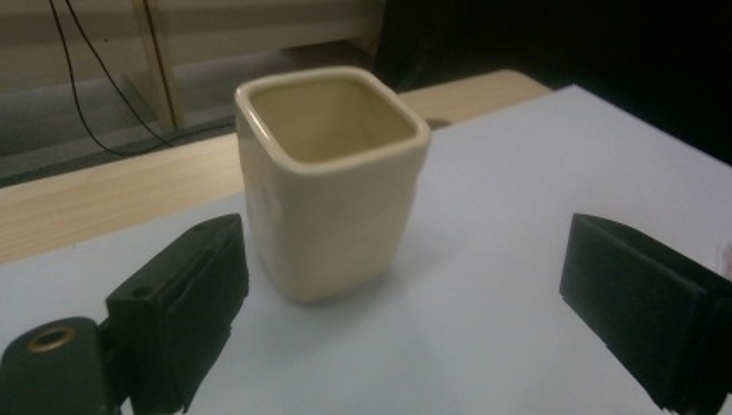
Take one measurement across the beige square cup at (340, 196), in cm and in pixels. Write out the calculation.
Physical size ≈ 12.9 cm
Edges: (325, 70), (352, 286)
Apparent size = √((352 - 325)² + (286 - 70)²) = 218 px
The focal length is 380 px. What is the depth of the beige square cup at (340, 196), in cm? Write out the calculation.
Distance = focal length × physical size / apparent size = 380 × 12.9 / 218 = 22.5 cm
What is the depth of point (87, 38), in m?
1.016
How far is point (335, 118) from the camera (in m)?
0.228
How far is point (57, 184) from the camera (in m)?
0.294
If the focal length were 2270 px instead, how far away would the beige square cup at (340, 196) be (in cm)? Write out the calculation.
Distance = focal length × physical size / apparent size = 2270 × 12.9 / 218 = 134.3 cm
